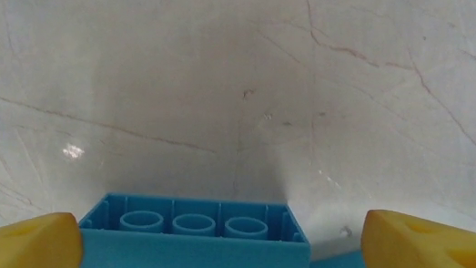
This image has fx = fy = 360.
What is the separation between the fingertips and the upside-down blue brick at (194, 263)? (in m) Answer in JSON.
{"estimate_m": 0.011}

